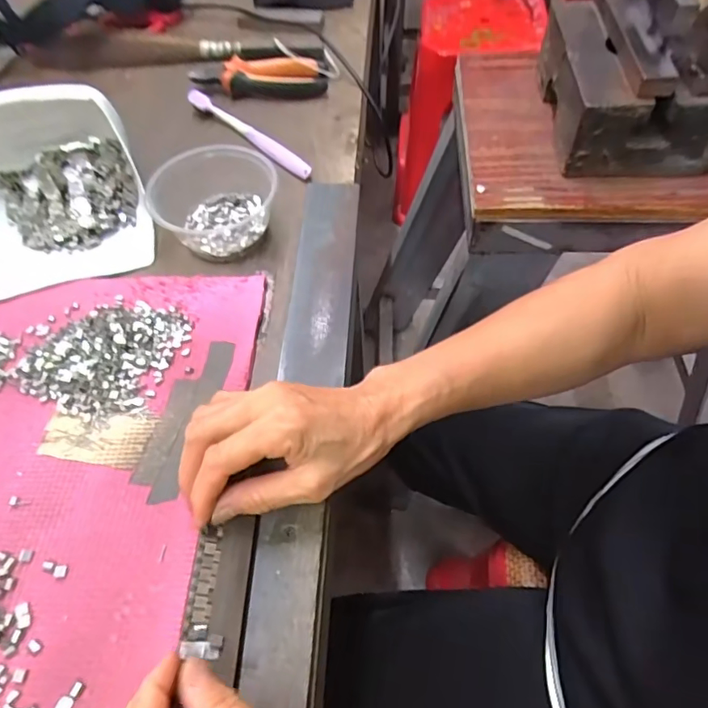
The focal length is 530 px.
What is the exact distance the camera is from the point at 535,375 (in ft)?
1.18

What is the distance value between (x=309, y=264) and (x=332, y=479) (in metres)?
0.21

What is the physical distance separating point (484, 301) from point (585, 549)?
326 mm

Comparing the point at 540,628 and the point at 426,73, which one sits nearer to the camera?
the point at 540,628

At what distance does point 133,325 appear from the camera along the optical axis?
0.40 metres

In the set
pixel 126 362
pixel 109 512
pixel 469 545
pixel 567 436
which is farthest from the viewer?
pixel 469 545

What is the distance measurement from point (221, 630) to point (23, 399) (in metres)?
0.22

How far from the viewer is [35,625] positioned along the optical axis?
0.30 metres

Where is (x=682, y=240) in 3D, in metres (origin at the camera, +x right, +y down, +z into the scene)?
(0.211, -0.073, 0.340)

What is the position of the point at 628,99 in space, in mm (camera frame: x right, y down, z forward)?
(252, -233, 485)

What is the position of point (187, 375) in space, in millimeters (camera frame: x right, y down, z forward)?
(-121, 16, 385)

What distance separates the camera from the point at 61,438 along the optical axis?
1.190 feet

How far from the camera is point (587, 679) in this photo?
34.8cm

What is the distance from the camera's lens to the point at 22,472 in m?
0.35

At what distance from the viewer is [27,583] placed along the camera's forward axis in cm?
31.0

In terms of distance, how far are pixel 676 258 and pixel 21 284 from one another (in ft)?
1.64

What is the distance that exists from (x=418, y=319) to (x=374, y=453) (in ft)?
3.35

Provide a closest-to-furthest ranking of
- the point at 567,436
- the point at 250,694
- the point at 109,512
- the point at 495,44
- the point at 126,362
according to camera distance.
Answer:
1. the point at 250,694
2. the point at 109,512
3. the point at 126,362
4. the point at 567,436
5. the point at 495,44

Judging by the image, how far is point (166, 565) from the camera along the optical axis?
31.5 centimetres

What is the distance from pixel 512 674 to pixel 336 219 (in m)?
0.41

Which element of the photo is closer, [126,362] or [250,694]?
[250,694]

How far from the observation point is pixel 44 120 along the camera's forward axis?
0.50 metres

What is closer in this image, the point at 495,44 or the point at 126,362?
the point at 126,362
